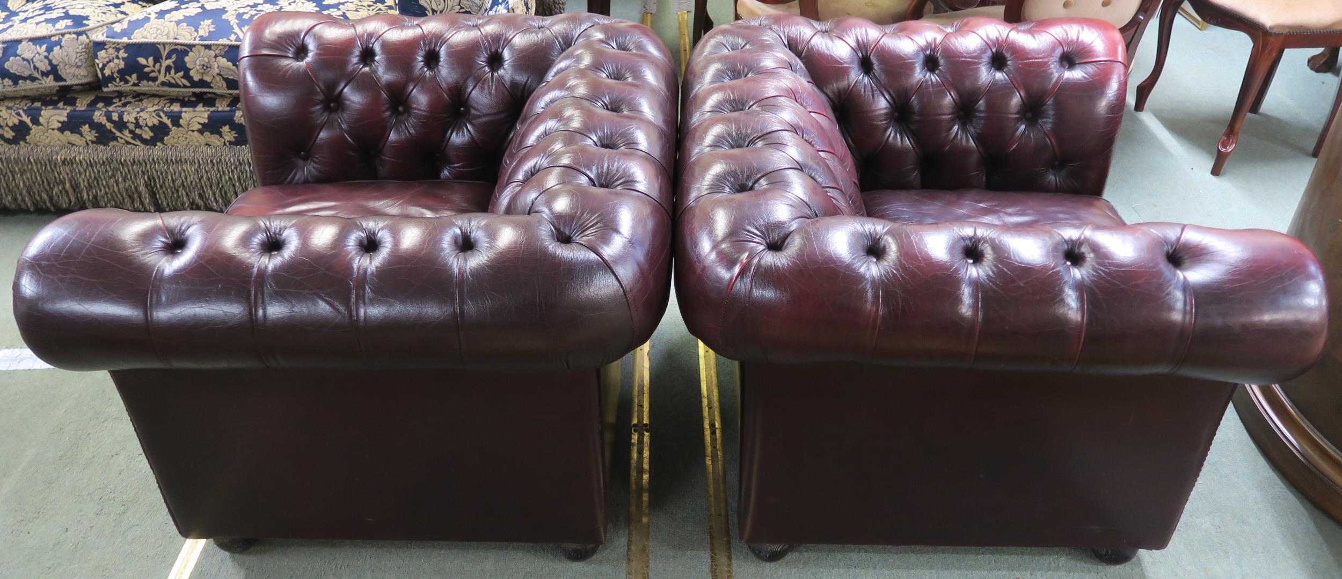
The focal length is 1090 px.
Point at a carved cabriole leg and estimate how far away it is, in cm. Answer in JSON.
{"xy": [1247, 94], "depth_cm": 274.1}
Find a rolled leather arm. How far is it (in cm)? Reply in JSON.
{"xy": [396, 271], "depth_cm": 134.6}
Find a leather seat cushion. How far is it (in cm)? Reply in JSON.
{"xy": [366, 200], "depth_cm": 191.8}
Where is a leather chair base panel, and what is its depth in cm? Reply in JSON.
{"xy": [373, 454], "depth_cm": 155.7}
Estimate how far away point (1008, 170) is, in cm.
199.1
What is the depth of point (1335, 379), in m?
1.79
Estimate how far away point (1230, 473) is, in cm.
189.5
